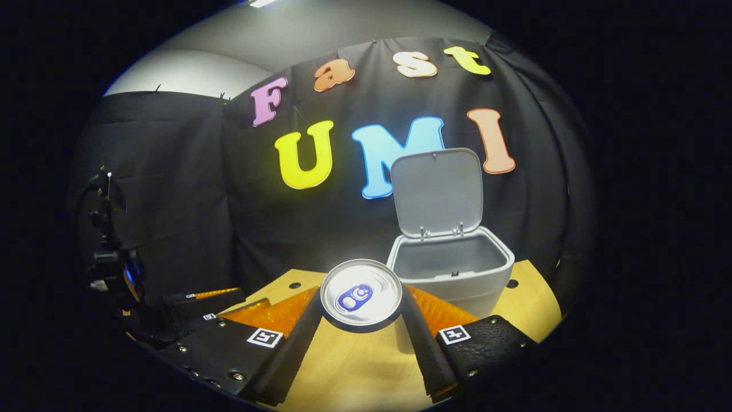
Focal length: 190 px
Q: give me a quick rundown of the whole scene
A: A gripper with orange and black fingers is holding a drink can upright over a light wooden table. Behind it is a small light grey bin with its lid open. A black curtain at the back has colourful letters on it spelling "Fast UMI".
Q: Need depth of the pop can @ (360, 295) from the camera. Measure in mm.
A: Close to 121 mm.
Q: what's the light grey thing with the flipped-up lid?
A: A small bin
Q: Could you estimate how far pixel (285, 319) is from the camera (mm)?
A: 87 mm from the camera.
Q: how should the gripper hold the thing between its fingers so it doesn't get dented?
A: Gently, with light even pressure
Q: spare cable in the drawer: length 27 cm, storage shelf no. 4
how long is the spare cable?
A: The spare cable is 27 cm long.
